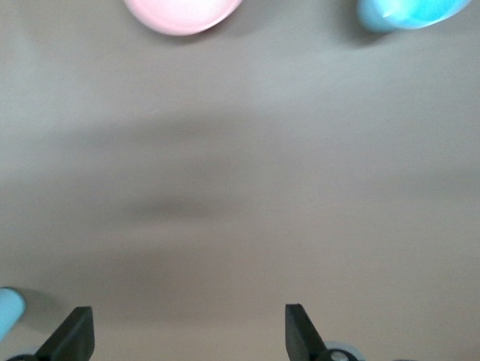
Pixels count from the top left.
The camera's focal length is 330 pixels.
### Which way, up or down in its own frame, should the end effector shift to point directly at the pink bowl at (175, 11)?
up

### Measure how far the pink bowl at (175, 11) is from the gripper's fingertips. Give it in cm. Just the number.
32.4

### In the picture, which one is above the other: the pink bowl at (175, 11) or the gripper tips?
the pink bowl at (175, 11)

